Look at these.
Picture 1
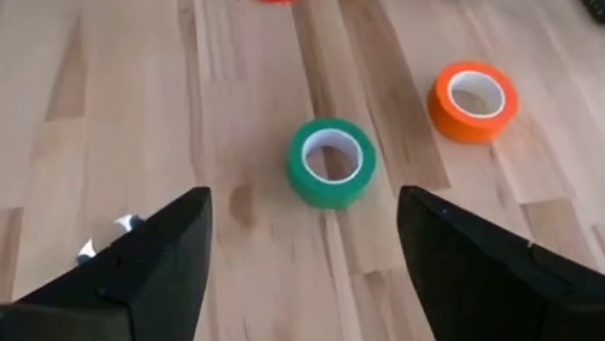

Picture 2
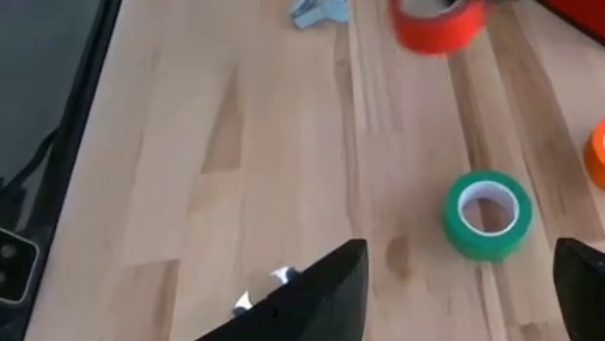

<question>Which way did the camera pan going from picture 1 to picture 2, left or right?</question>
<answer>left</answer>
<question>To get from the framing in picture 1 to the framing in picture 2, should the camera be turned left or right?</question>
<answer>left</answer>
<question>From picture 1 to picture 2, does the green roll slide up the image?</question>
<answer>no</answer>
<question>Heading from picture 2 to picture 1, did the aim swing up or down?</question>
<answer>down</answer>
